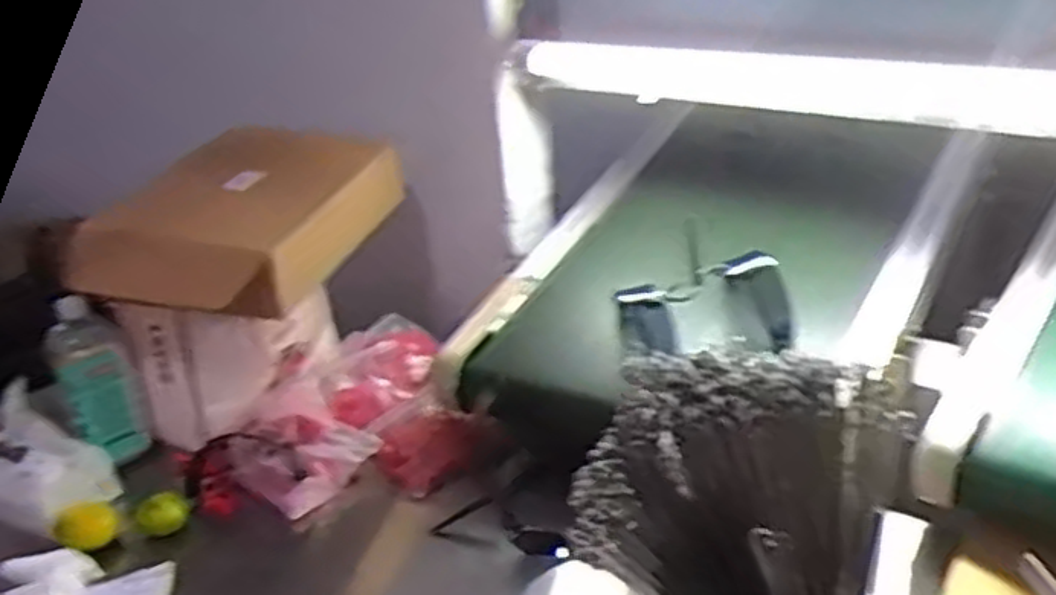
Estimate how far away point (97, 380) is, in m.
1.187
